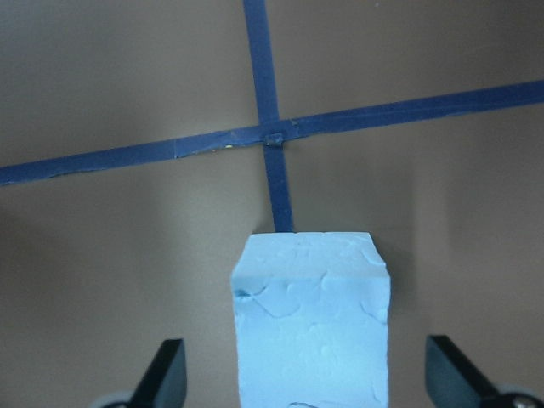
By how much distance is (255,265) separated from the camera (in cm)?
16.0

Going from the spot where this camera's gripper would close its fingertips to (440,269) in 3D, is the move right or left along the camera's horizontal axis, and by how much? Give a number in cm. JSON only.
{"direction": "right", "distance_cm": 7.2}

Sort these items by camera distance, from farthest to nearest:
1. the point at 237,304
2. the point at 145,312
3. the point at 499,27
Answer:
1. the point at 145,312
2. the point at 499,27
3. the point at 237,304

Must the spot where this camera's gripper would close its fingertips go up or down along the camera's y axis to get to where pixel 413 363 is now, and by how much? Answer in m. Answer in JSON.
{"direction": "down", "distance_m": 0.027}

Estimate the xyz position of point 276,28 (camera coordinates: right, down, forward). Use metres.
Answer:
(0.002, -0.083, 0.185)

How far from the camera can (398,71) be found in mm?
183

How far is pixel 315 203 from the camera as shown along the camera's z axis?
0.656 ft

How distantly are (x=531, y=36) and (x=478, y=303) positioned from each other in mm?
128

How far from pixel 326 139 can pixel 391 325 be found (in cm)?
10.4

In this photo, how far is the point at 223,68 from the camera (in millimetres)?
191

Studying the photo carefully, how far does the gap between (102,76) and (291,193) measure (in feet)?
0.366

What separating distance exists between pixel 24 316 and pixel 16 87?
0.432 feet

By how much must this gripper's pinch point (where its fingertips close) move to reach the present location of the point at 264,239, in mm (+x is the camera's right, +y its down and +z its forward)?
(-16, -41, 36)

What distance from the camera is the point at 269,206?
0.666 feet

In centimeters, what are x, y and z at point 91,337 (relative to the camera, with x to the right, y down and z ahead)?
(-10.7, 7.8, 23.2)

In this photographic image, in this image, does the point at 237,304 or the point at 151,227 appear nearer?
the point at 237,304

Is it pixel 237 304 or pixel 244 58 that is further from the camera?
pixel 244 58

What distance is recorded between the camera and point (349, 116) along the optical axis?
189mm

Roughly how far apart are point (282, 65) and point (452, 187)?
0.330 feet

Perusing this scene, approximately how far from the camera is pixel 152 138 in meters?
0.202

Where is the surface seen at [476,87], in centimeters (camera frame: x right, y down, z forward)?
(9.3, -5.4, 18.0)

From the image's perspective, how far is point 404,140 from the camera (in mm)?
189

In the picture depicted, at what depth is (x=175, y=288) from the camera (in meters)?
0.219

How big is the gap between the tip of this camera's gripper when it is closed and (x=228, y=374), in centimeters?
8.6

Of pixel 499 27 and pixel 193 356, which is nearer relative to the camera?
pixel 499 27

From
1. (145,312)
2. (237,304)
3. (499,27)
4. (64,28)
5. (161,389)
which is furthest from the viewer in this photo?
(145,312)

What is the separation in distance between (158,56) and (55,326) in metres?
0.167
